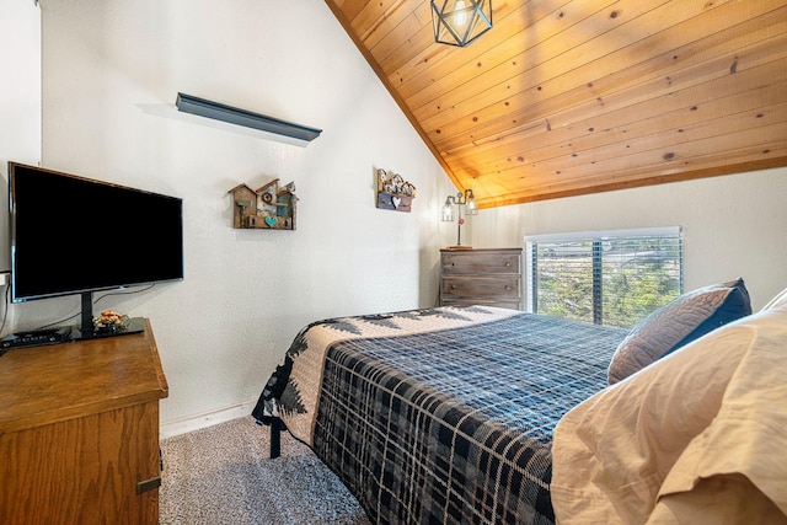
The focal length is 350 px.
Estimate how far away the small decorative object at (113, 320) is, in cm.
151.6
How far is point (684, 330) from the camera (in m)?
0.874
